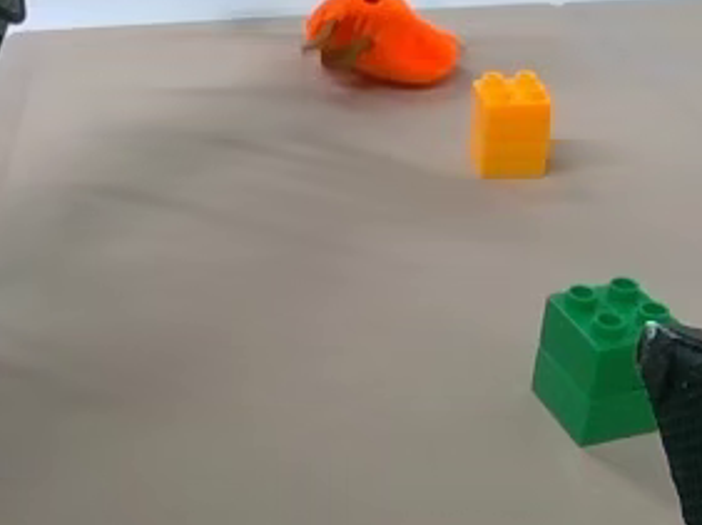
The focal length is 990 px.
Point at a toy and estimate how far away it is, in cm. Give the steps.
Location: (588, 384)
Endpoints: (587, 445), (614, 280)
Size in pixels = √((614 − 587)² + (445 − 280)²) = 167 px
Actual size ≈ 5.1 cm
Depth = focal length × actual size / size in pixels = 990 × 5.1 / 167 = 30.2 cm
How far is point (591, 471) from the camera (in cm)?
29.3
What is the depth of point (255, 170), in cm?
47.8
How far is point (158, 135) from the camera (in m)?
0.517
